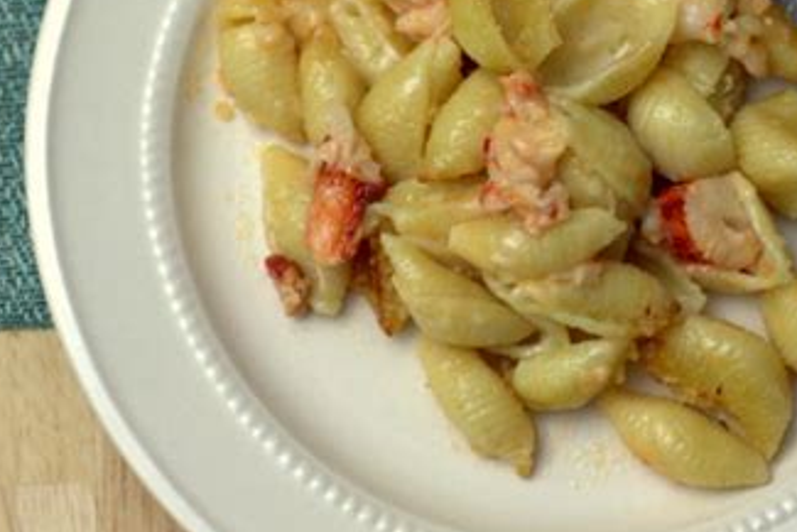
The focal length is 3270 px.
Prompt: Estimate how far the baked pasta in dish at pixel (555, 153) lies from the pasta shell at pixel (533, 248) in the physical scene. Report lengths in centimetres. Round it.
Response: About 2 centimetres apart.

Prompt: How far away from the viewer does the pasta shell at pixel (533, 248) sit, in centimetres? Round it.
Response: Roughly 73 centimetres.

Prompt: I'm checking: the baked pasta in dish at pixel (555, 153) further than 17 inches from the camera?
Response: yes

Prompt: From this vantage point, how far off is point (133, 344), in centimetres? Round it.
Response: 75 centimetres or so.

